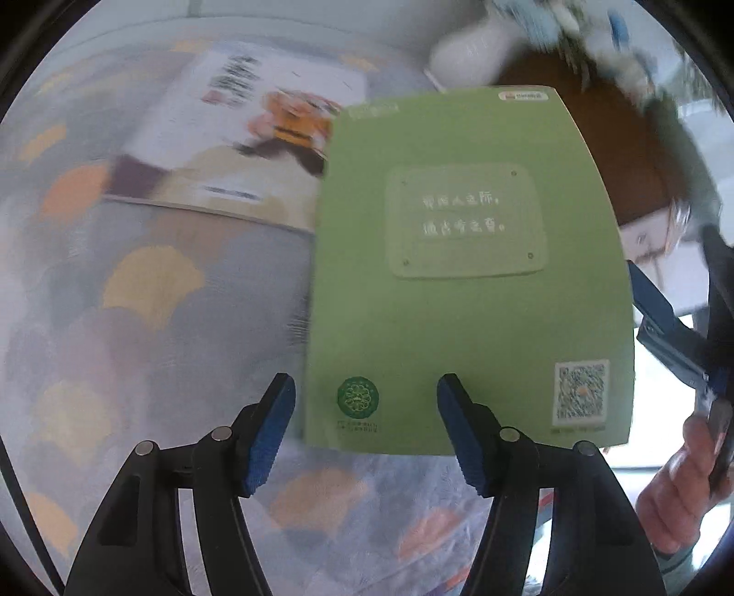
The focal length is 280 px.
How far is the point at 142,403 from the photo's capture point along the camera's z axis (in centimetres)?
8.5

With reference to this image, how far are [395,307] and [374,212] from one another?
0.05 metres

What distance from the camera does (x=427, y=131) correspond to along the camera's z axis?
142 millimetres

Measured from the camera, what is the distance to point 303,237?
14.5 centimetres

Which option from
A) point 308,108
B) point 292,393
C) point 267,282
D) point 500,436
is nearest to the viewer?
point 500,436

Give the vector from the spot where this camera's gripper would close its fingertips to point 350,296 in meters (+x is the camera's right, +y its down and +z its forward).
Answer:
(-0.007, -0.040, 0.004)

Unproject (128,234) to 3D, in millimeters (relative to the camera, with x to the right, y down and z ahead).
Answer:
(-113, -34, 96)

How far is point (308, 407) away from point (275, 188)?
0.387 ft

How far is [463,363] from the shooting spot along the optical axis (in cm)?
11.1

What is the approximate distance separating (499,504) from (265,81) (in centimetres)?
26.2

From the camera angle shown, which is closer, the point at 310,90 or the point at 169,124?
the point at 169,124

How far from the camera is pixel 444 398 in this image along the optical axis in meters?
0.10

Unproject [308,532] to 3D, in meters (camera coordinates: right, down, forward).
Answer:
(-0.028, 0.112, 0.104)

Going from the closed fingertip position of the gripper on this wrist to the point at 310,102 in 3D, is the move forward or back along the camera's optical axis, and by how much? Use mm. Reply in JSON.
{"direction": "forward", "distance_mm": 41}

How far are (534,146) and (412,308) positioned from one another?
0.11m

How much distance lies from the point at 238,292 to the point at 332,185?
82mm

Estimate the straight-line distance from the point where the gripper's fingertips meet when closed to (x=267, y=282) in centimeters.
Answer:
6.6

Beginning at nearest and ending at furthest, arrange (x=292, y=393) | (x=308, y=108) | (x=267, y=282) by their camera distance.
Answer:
(x=292, y=393), (x=267, y=282), (x=308, y=108)

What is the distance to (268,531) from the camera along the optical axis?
0.308 ft

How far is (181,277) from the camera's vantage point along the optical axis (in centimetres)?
11.0

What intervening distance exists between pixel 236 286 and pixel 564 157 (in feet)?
0.60

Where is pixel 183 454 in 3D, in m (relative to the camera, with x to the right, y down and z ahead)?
(-0.055, 0.044, 0.063)

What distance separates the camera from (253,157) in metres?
0.14

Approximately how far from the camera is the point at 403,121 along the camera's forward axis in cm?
15.0

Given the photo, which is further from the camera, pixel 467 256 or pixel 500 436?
pixel 467 256

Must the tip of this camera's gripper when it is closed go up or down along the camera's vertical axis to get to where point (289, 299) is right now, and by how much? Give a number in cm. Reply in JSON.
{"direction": "up", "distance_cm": 3.8}
